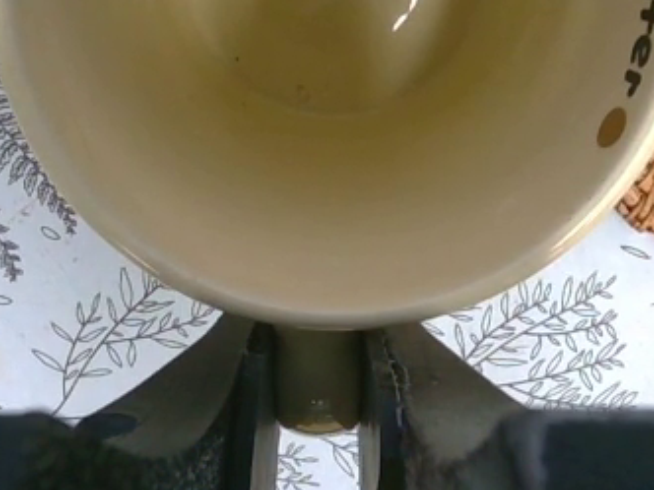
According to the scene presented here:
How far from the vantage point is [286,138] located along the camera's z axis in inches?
5.18

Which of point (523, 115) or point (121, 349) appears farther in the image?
point (121, 349)

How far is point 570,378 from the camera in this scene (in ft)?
0.698

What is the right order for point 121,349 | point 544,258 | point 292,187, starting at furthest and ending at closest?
1. point 121,349
2. point 292,187
3. point 544,258

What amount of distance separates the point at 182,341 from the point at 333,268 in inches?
4.63

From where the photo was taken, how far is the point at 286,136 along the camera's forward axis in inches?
5.22

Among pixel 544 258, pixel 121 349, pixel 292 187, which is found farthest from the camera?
pixel 121 349

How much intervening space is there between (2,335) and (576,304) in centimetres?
15.2

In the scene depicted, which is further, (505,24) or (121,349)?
(121,349)

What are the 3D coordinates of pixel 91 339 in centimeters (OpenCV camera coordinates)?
(-6.2, 2.5, 20.4)

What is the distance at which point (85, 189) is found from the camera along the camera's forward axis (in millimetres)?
88

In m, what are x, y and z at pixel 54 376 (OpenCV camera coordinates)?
(-0.072, 0.035, 0.206)

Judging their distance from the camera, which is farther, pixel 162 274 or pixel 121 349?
pixel 121 349

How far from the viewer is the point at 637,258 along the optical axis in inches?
8.10

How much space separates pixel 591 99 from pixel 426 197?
0.025m

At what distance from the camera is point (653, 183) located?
195mm

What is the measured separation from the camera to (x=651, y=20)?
91 mm

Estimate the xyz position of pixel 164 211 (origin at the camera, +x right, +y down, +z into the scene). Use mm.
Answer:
(-20, -4, 95)

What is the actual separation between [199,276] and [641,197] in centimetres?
14.3

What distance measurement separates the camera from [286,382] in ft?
0.397

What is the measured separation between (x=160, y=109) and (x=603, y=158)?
0.061 m

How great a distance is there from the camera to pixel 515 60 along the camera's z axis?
119mm

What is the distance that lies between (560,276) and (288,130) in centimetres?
10.3
